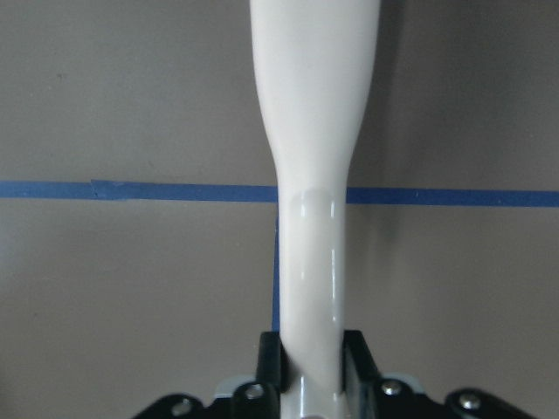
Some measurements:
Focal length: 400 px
Along the optical axis, what's the offset from the spot at (327, 250) to the spot at (210, 320)? I need it in inches. Return JSON.
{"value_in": 4.3}

Along the optical axis, what's the offset from the spot at (65, 288) to the spot at (40, 389)? I need it in inches. Return JSON.
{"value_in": 1.5}

Is the camera more than 10 inches away from the spot at (150, 162)? Return JSON.
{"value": false}

Between the spot at (40, 389) and the spot at (407, 50), how far is it? I need it in inches. Return JSON.
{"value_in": 12.3}

Depth of the spot at (407, 50) from the viewer? I need it in inches. Return JSON.
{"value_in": 7.2}

Guess how far the spot at (208, 101) is from the lens. I need it in inches. Return JSON.
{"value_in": 7.5}

